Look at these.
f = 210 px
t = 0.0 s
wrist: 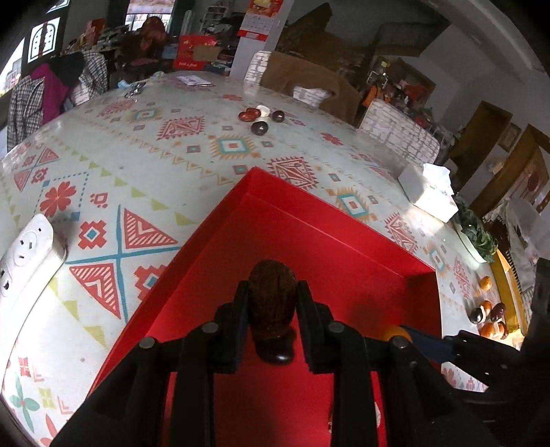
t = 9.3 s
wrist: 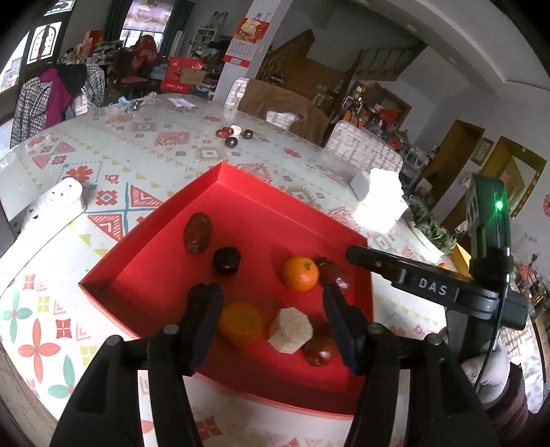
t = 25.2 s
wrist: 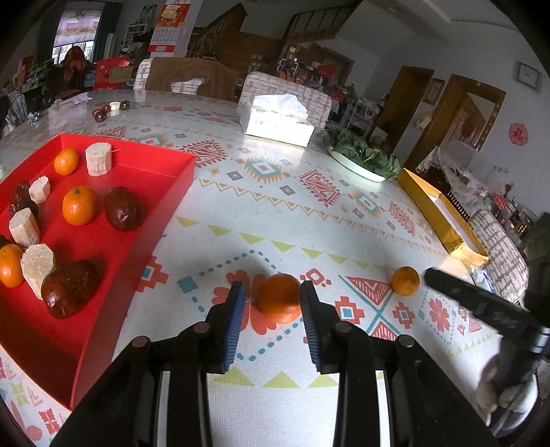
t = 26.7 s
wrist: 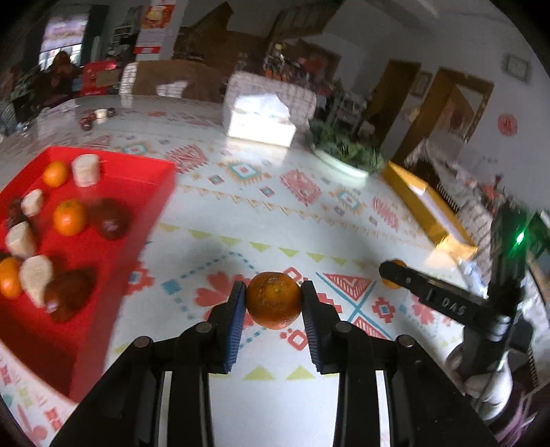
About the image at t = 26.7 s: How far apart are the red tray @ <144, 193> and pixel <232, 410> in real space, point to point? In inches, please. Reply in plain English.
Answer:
The distance separating the red tray @ <144, 193> and pixel <232, 410> is roughly 8.7 in.
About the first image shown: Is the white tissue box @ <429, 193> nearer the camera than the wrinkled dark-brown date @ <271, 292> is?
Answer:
No
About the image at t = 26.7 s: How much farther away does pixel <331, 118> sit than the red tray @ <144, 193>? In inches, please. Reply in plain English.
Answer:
The depth gap between the red tray @ <144, 193> and the farther pixel <331, 118> is 126.1 in.
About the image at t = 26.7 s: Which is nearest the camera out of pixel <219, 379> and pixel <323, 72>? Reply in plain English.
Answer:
Checking pixel <219, 379> against pixel <323, 72>, the one with less depth is pixel <219, 379>.
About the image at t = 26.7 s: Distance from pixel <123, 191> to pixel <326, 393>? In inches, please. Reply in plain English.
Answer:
A string stretched from pixel <326, 393> to pixel <123, 191> would measure 10.8 in.
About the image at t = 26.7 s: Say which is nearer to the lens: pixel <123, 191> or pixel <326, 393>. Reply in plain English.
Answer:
Of pixel <123, 191> and pixel <326, 393>, the shallower in depth is pixel <326, 393>.
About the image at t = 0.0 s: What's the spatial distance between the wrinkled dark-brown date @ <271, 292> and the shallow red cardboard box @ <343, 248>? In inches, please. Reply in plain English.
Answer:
The distance from the wrinkled dark-brown date @ <271, 292> to the shallow red cardboard box @ <343, 248> is 5.0 in.
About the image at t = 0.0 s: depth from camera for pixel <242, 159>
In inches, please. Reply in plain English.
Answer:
Pixel <242, 159> appears at a camera distance of 10.1 in.
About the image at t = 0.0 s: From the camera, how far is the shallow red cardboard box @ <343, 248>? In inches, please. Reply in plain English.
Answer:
From the lens, the shallow red cardboard box @ <343, 248> is about 8.1 in away.
